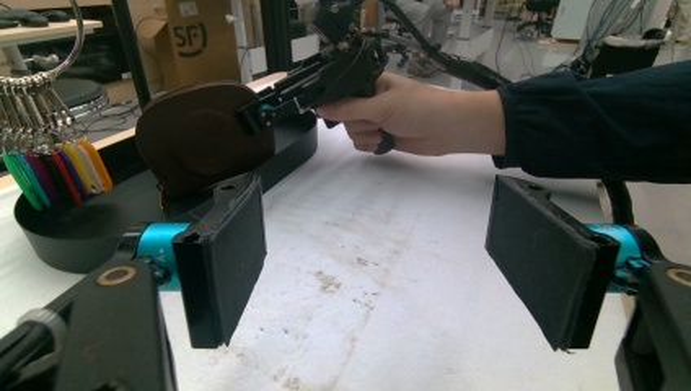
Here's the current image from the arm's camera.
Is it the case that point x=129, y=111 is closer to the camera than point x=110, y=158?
no
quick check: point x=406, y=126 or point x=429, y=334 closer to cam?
Point x=429, y=334, I think.
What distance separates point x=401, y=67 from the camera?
Estimated at 3.219 metres.
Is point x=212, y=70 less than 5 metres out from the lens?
yes
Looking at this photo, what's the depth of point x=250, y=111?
Looks like 0.293 metres.
